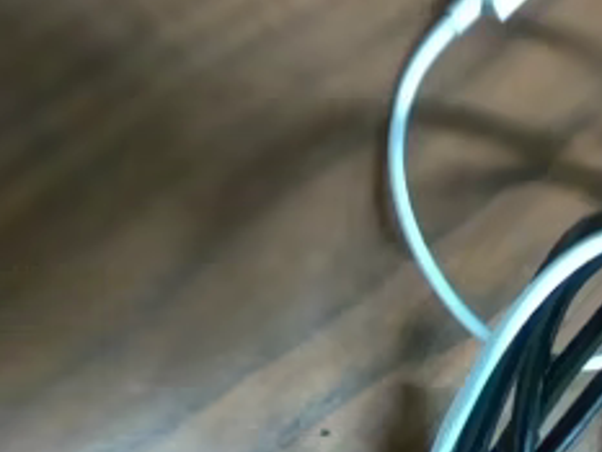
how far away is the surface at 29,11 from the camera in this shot The surface at 29,11 sits about 157 mm away.
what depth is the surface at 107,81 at It's roughly 159 mm from the lens.
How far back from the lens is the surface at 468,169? 177 mm from the camera.
